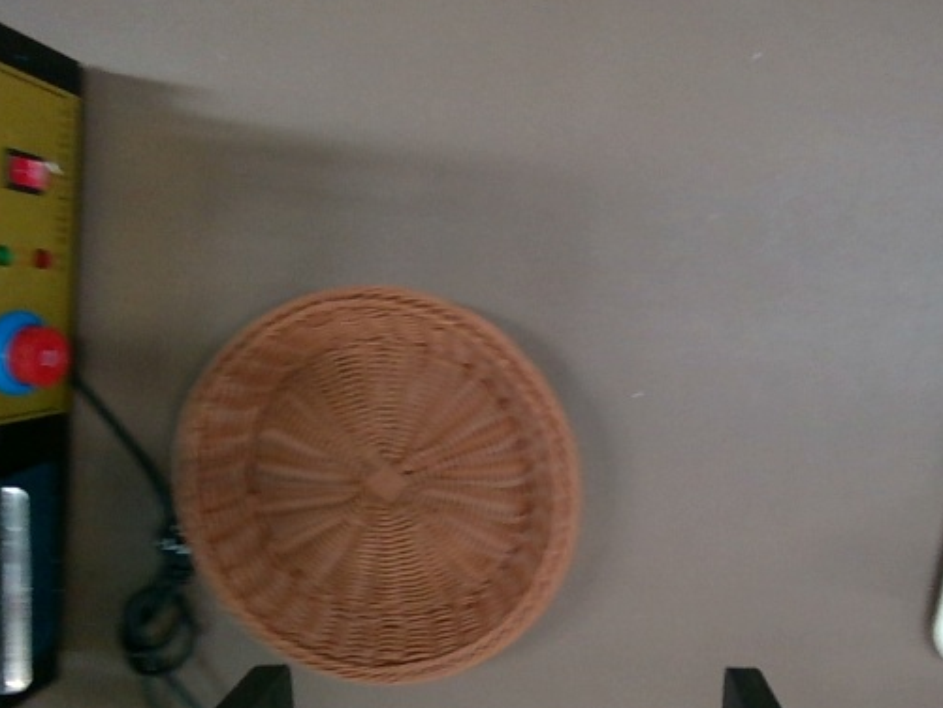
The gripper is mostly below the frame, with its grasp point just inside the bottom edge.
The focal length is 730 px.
Q: Along the gripper's pointing direction, would the basket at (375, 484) lie beyond a 25 cm advance? Return a boolean.
A: true
Q: Before grasping the basket, should you move the gripper right? Return a boolean.
A: false
